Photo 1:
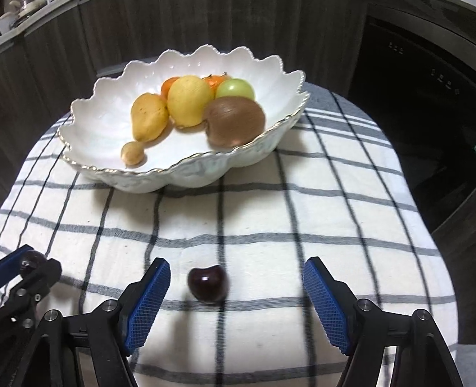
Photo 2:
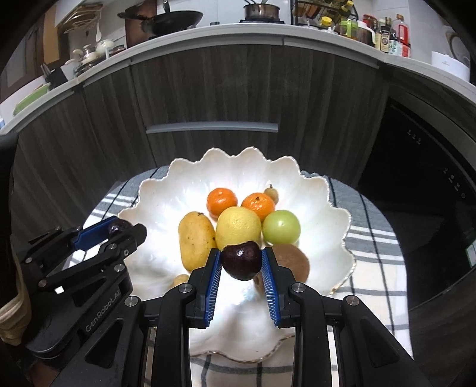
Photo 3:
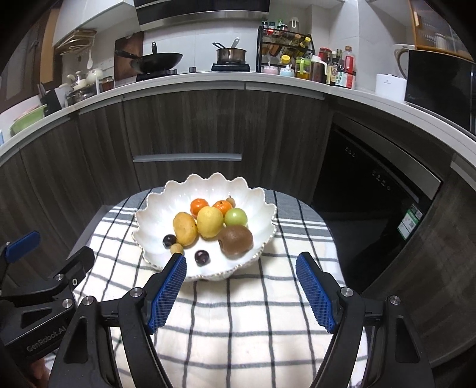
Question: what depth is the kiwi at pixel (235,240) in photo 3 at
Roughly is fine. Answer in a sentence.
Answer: The photo places the kiwi at pixel (235,240) in photo 3 at a depth of 32 centimeters.

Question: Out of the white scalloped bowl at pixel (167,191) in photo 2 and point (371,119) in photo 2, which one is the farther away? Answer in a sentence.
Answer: Of the white scalloped bowl at pixel (167,191) in photo 2 and point (371,119) in photo 2, the more distant from the viewpoint is point (371,119) in photo 2.

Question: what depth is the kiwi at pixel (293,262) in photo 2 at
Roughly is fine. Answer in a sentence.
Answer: The distance between the lens and the kiwi at pixel (293,262) in photo 2 is 17 centimeters.

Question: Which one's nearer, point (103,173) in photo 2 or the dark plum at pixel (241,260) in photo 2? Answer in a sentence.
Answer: Checking point (103,173) in photo 2 against the dark plum at pixel (241,260) in photo 2, the one with less depth is the dark plum at pixel (241,260) in photo 2.

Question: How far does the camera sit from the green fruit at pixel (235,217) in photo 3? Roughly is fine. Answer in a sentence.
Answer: The distance between the lens and the green fruit at pixel (235,217) in photo 3 is 36 centimeters.

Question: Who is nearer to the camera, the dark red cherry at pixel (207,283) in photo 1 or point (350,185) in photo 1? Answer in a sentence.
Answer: Between the dark red cherry at pixel (207,283) in photo 1 and point (350,185) in photo 1, the one that comes first in depth is the dark red cherry at pixel (207,283) in photo 1.

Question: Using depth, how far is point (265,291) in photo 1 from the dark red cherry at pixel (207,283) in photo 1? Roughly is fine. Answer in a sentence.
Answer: The Euclidean distance from point (265,291) in photo 1 to the dark red cherry at pixel (207,283) in photo 1 measures 4 centimeters.

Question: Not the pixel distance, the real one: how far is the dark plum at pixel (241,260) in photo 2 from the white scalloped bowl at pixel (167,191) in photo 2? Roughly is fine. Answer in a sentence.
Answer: Between the dark plum at pixel (241,260) in photo 2 and the white scalloped bowl at pixel (167,191) in photo 2, the distance is 20 centimeters.

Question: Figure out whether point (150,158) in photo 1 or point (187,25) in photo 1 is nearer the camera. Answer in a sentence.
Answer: Of point (187,25) in photo 1 and point (150,158) in photo 1, the one in front from the camera's view is point (150,158) in photo 1.

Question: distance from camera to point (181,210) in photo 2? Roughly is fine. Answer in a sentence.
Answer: From the lens, point (181,210) in photo 2 is about 27 centimeters away.

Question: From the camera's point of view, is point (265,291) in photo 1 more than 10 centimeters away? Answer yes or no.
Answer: yes

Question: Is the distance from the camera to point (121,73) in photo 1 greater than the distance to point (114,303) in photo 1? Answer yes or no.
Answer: yes

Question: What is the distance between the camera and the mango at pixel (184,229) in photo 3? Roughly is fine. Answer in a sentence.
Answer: Seen from the camera, the mango at pixel (184,229) in photo 3 lies at a depth of 34 centimeters.

